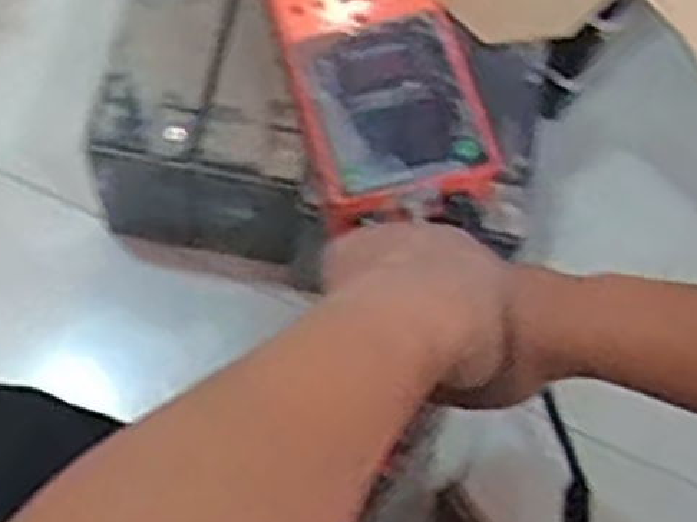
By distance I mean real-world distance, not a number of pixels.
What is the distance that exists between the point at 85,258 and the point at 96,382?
9.6 centimetres

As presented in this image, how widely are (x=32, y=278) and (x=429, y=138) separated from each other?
352 millimetres

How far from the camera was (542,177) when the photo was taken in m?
0.98

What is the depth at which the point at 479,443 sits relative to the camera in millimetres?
780

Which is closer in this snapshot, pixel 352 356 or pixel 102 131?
pixel 352 356

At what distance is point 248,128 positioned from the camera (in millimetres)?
750

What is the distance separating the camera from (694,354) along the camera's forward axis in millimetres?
452

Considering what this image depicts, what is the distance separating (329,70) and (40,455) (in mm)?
377

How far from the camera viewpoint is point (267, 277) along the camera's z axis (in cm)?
86.3

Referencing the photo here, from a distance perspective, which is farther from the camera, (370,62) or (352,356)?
(370,62)

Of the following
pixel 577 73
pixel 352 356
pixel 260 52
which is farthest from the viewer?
pixel 577 73

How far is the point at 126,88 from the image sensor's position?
29.09 inches

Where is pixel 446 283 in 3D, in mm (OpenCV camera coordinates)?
(41, 9, 462)

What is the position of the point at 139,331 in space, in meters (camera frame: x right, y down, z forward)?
(-0.165, 0.055, 0.859)

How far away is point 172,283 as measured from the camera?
863mm

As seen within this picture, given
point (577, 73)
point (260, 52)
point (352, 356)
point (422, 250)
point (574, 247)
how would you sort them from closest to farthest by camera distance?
point (352, 356)
point (422, 250)
point (260, 52)
point (577, 73)
point (574, 247)

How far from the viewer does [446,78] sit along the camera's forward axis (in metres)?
0.70

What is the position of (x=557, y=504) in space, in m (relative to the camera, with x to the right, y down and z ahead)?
(0.142, 0.164, 0.780)

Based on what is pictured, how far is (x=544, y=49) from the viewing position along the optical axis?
0.77m

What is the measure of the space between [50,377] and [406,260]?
479mm

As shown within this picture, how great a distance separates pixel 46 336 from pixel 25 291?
0.127ft

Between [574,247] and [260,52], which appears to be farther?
[574,247]

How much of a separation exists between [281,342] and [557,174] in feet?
2.11
